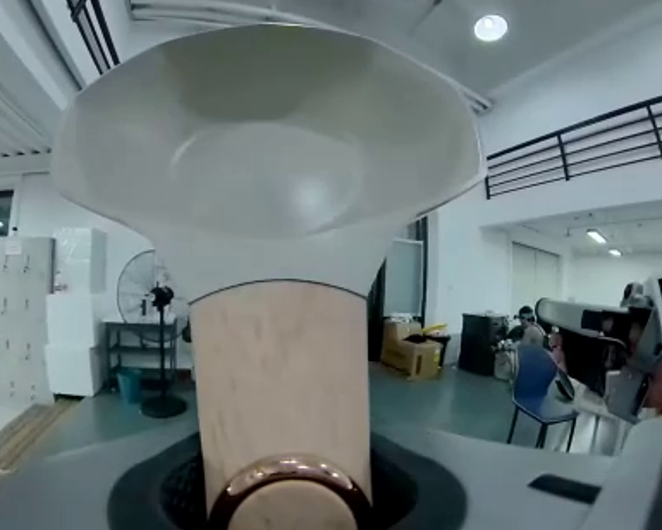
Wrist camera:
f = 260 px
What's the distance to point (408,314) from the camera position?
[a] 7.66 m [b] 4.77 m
[b]

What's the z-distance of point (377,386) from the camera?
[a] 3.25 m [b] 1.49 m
[a]

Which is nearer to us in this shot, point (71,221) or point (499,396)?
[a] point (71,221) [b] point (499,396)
[a]

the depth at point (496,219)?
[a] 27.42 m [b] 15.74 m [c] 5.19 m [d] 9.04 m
[c]

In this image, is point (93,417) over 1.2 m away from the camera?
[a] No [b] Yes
[b]

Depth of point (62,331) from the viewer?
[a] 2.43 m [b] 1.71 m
[b]

